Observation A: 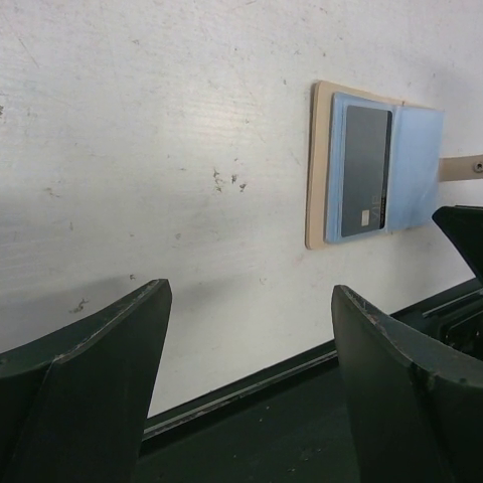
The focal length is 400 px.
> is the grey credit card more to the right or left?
Right.
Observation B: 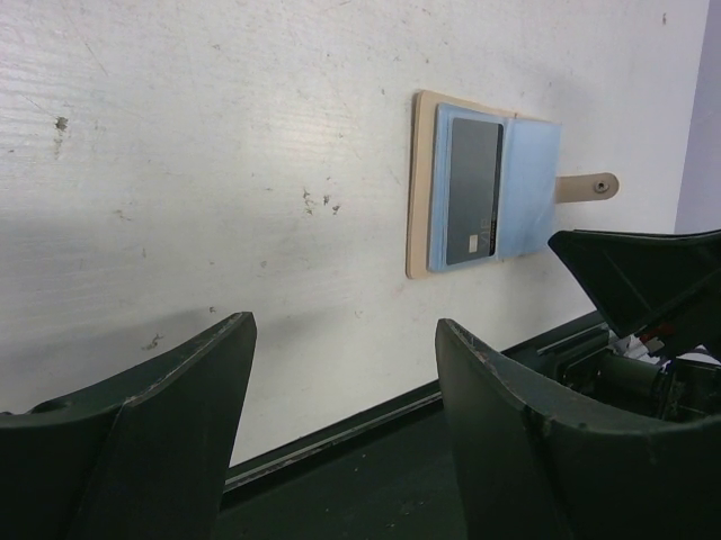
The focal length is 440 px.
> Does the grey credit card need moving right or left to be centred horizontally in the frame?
Left.
